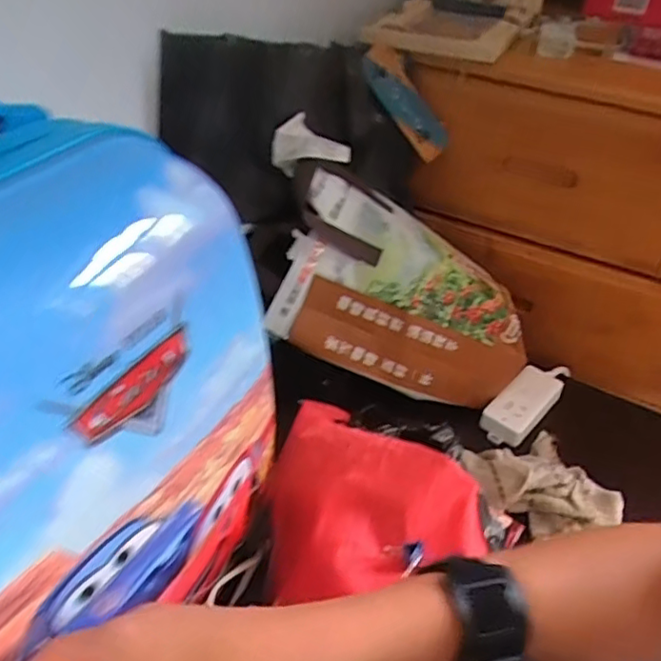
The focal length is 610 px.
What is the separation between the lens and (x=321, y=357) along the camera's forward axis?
0.74 meters

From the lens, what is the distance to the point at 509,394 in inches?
31.18

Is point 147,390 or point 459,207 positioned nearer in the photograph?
point 147,390

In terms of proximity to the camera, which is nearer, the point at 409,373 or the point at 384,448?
the point at 384,448

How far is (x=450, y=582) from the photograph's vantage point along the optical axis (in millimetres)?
286

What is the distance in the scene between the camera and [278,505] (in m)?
0.58

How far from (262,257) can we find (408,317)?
0.19 meters

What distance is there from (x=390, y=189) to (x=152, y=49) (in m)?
0.44

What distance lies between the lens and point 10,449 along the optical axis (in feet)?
0.85

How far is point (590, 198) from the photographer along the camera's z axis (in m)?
0.78

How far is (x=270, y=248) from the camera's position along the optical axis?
715 millimetres

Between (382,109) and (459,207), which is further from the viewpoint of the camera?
(459,207)

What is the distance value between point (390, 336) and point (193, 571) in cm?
38.0

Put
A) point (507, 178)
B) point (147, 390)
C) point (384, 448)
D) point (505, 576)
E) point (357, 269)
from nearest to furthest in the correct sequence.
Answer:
point (505, 576) → point (147, 390) → point (384, 448) → point (357, 269) → point (507, 178)

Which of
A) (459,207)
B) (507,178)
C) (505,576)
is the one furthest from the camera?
(459,207)

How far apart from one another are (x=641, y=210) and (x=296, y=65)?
47.3 centimetres

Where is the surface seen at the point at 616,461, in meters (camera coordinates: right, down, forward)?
(0.372, 0.170, 0.791)

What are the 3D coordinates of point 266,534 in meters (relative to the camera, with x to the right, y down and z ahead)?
(-0.066, 0.209, 0.623)

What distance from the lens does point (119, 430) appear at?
31.5 centimetres

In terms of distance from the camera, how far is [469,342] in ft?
2.45

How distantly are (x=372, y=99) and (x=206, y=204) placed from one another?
1.655ft

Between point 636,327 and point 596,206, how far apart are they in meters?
0.18

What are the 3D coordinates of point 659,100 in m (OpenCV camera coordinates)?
(0.403, -0.281, 0.744)
